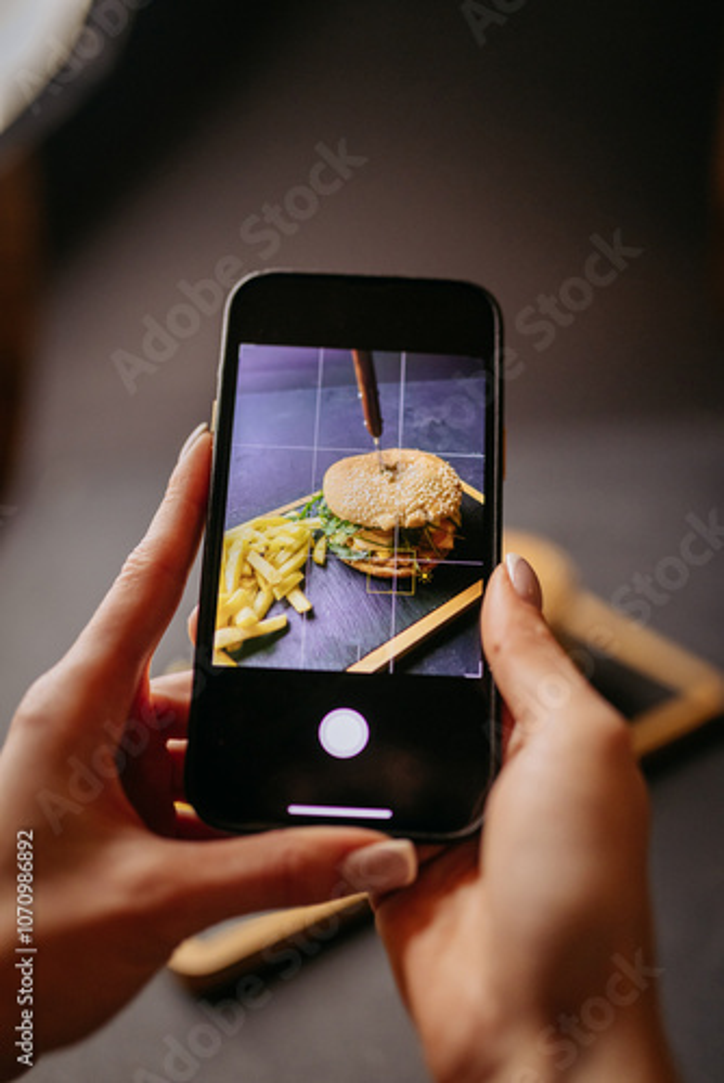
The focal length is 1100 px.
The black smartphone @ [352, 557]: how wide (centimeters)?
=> 7.5 centimeters wide.
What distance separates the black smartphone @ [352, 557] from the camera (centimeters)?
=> Roughly 28.9 centimeters.
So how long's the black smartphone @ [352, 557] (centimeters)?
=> close to 14.2 centimeters
